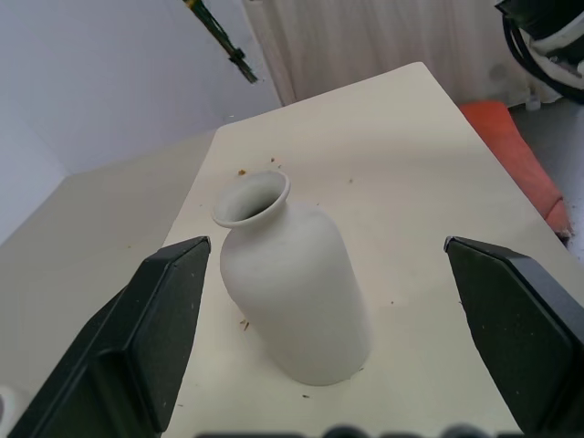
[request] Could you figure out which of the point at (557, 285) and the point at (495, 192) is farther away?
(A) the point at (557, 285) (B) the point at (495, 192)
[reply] (B) the point at (495, 192)
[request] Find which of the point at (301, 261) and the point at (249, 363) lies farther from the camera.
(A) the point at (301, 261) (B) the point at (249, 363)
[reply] (B) the point at (249, 363)
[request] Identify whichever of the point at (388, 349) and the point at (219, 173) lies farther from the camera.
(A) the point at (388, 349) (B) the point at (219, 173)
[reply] (B) the point at (219, 173)
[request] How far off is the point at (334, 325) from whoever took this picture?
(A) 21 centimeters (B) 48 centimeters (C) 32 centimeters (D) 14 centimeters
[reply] (A) 21 centimeters
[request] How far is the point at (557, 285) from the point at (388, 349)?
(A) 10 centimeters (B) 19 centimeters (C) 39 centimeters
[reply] (B) 19 centimeters
